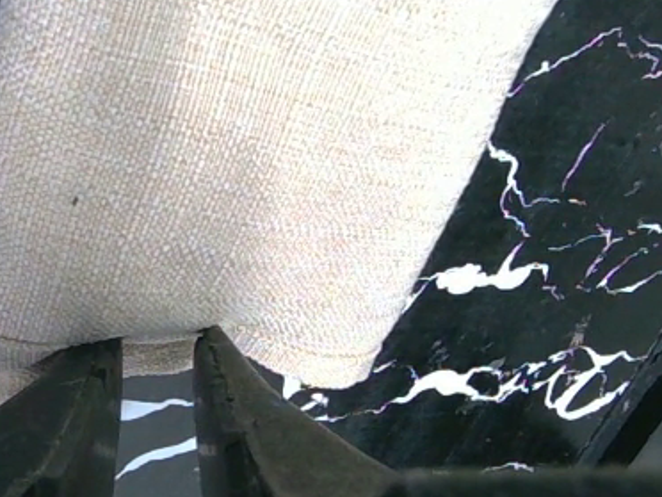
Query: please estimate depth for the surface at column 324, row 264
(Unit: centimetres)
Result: Depth: 13.1 cm.
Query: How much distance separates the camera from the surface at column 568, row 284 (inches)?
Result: 8.4 in.
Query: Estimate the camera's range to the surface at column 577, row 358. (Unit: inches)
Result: Looks like 9.4 in.
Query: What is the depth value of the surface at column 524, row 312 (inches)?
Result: The surface at column 524, row 312 sits about 8.3 in away.
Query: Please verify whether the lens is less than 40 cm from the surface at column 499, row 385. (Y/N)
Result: Y.
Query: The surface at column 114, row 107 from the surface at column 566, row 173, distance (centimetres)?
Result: Estimated: 12.1 cm.
